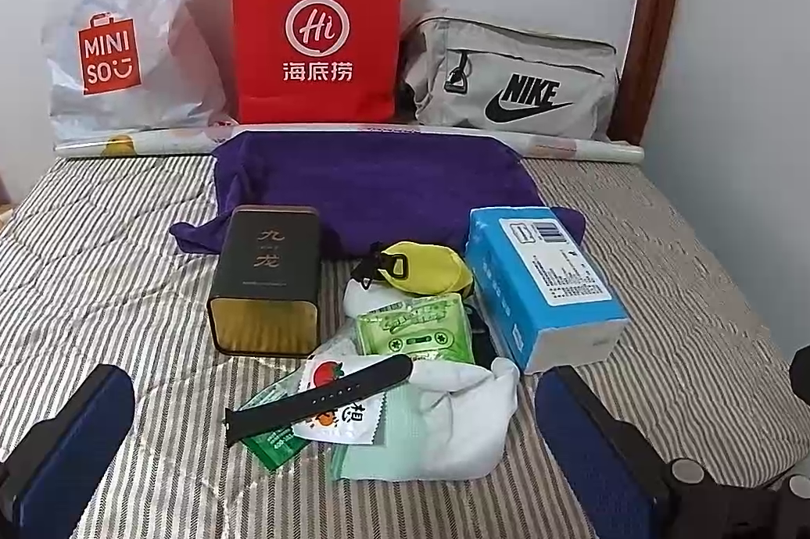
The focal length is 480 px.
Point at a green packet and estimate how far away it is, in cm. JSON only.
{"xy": [424, 329], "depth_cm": 31.5}
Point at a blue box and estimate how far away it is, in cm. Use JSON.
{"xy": [550, 308], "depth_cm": 32.9}
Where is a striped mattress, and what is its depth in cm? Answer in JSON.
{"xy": [85, 280], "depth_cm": 41.7}
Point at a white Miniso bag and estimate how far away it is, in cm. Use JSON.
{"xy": [129, 57], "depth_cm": 54.0}
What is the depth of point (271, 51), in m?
0.622
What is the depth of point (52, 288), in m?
0.406
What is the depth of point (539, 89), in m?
0.637
